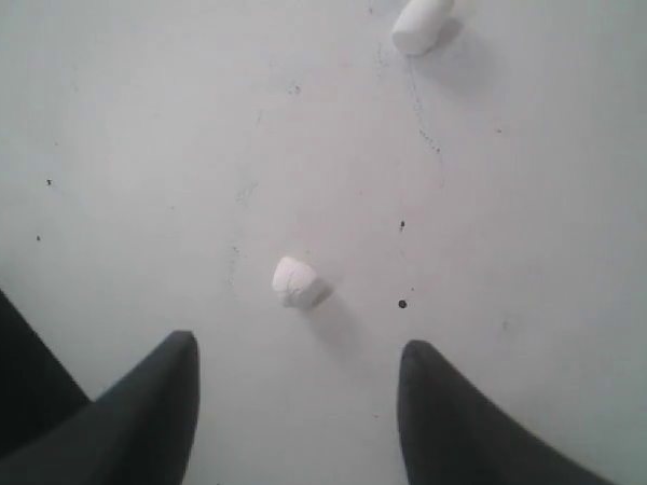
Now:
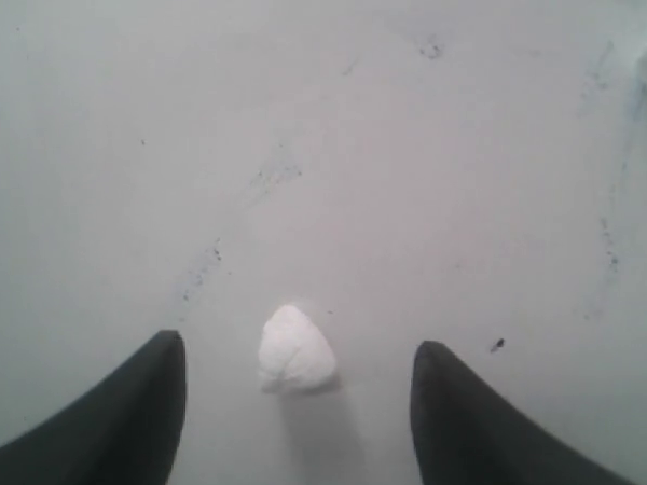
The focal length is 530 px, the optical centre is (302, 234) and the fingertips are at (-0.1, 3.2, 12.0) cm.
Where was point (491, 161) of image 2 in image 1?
[350, 130]
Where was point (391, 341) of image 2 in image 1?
[344, 249]
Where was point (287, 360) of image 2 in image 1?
[288, 281]
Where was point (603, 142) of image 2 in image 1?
[401, 93]
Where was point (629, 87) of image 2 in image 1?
[399, 59]
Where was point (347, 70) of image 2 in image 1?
[258, 120]
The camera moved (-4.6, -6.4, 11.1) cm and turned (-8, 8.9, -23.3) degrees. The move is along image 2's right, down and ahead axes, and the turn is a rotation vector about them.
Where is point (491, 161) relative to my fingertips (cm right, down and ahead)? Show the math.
In image 1: (350, 130)
Lens distortion: small
Corrected for the turn = (350, 130) rotated by (8, -8.9, 23.3) degrees = (323, 66)
Disparity in x = 323 - 491 = -168 px
Pixels from centre = 323 - 302 = 21 px
Depth = (focal length · move right - pixels from centre · move ahead) / disparity = (530 · (-4.6) - 21 · 11.1) / (-168) = (-2438 - 233.1) / (-168) = -2671.1 / (-168) = 15.9 cm
Right of the camera = (x - centre x) · depth / focal length = (491 - 302) · 15.9 / 530 = 5.7 cm
Down from the camera = (y - centre y) · depth / focal length = (161 - 234) · 15.9 / 530 = -2.2 cm
From the fingertips = (right, down, depth) - fingertips = (5.7, -2.2, 15.9) - (-0.1, 3.2, 12.0) = (5.8, -5.4, 3.9) cm
Between the fingers? no
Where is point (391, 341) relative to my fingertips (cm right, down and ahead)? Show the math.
In image 1: (344, 249)
Lens distortion: small
Corrected for the turn = (344, 249) rotated by (8, -8.9, 23.3) degrees = (269, 176)
Disparity in y = 176 - 341 = -165 px
Pixels from centre = 176 - 234 = -58 px
Depth = (focal length · move down - pixels from centre · move ahead) / disparity = (530 · (-6.4) - (-58) · 11.1) / (-165) = (-3392 - (-643.8)) / (-165) = -2748.2 / (-165) = 16.7 cm
Right of the camera = (x - centre x) · depth / focal length = (391 - 302) · 16.7 / 530 = 2.8 cm
Down from the camera = (y - centre y) · depth / focal length = (341 - 234) · 16.7 / 530 = 3.4 cm
From the fingertips = (right, down, depth) - fingertips = (2.8, 3.4, 16.7) - (-0.1, 3.2, 12.0) = (2.9, 0.2, 4.7) cm
Between the fingers? no
